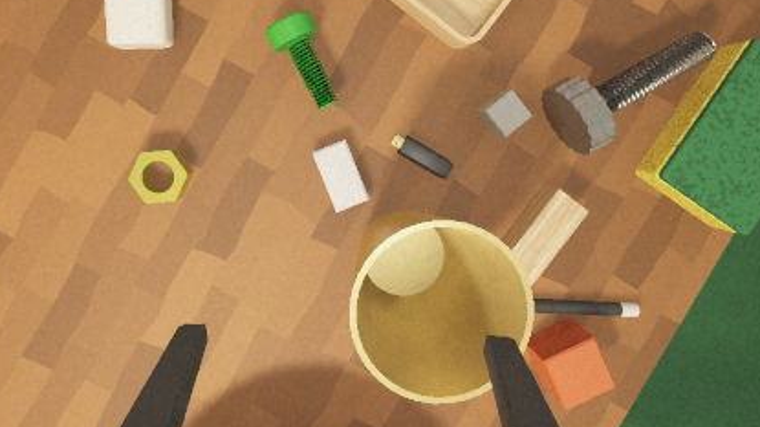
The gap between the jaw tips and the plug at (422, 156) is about 22 centimetres.
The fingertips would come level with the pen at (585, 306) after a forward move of 16 centimetres.
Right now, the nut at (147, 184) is 23 centimetres from the gripper tips.
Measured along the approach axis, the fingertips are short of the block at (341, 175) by 18 centimetres.
